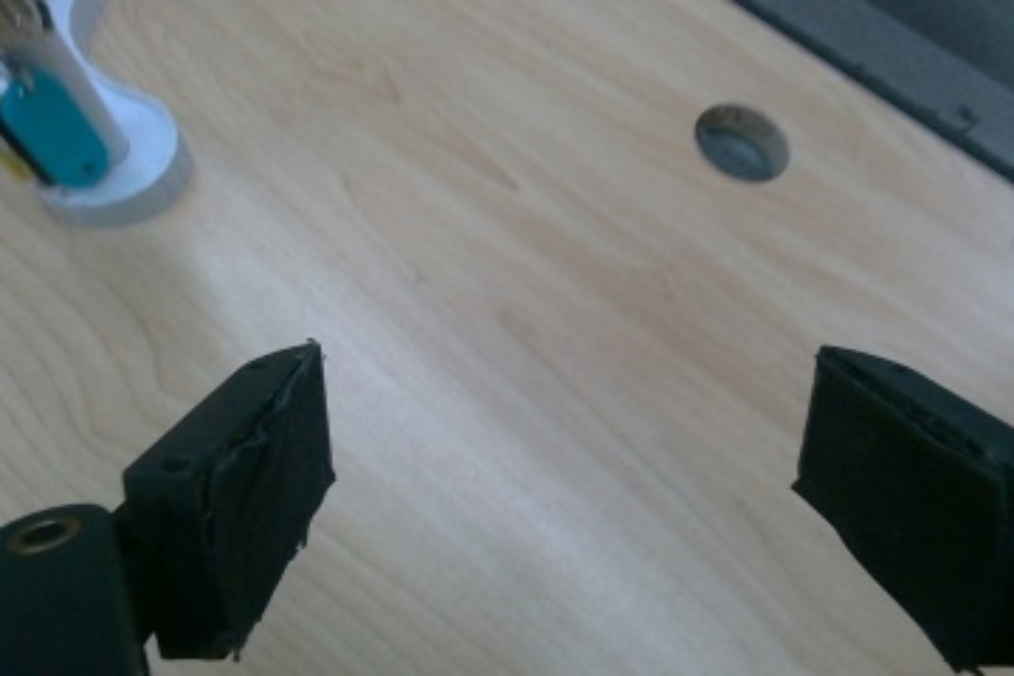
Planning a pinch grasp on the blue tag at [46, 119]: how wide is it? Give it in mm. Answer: 22 millimetres
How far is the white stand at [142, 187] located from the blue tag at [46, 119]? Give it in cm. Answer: 3.8 centimetres
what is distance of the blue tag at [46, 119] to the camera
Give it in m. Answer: 0.199 metres
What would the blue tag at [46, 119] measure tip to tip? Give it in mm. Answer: 47 millimetres
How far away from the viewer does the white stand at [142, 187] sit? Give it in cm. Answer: 23.3 centimetres
